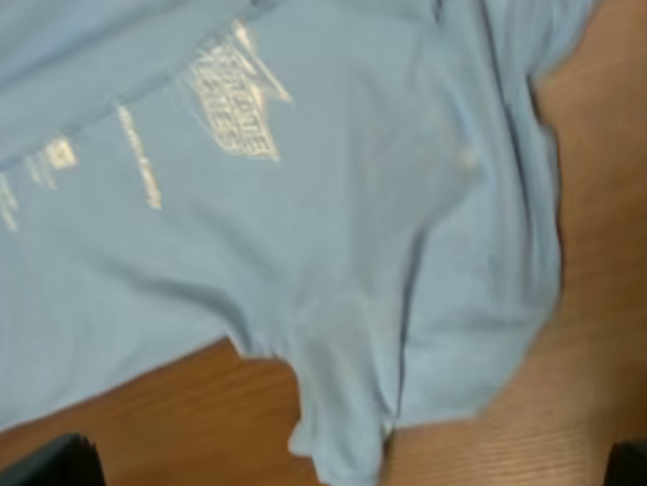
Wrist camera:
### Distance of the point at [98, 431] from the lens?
18.6 inches

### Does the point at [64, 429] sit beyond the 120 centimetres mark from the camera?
nope

